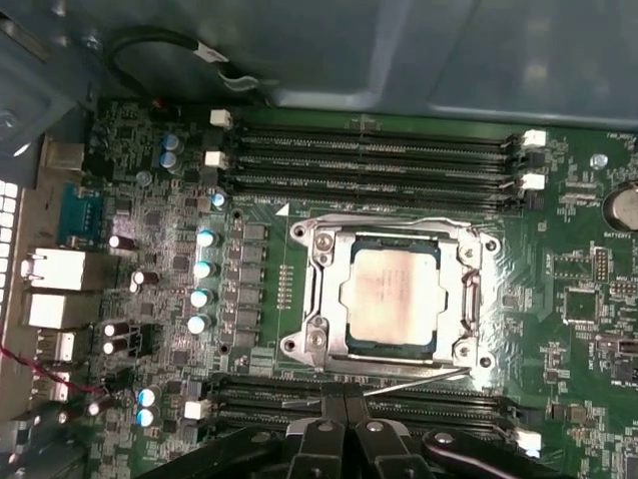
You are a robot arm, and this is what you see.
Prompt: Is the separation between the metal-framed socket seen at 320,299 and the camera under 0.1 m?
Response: nope

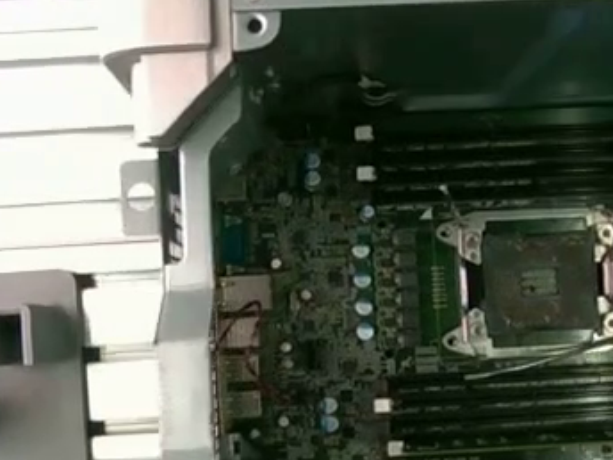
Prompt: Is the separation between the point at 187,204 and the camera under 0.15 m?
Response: nope

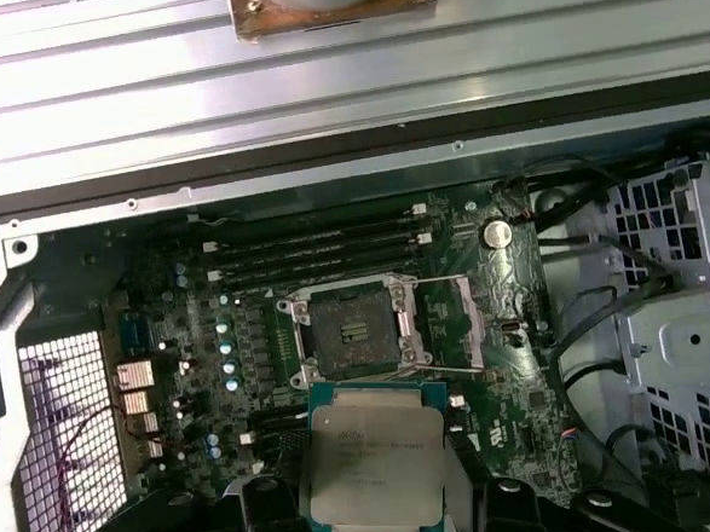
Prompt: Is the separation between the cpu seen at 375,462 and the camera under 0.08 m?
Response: nope

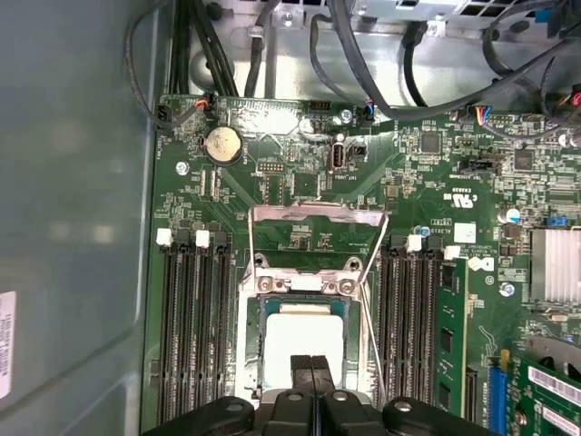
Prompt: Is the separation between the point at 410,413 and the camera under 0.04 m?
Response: nope

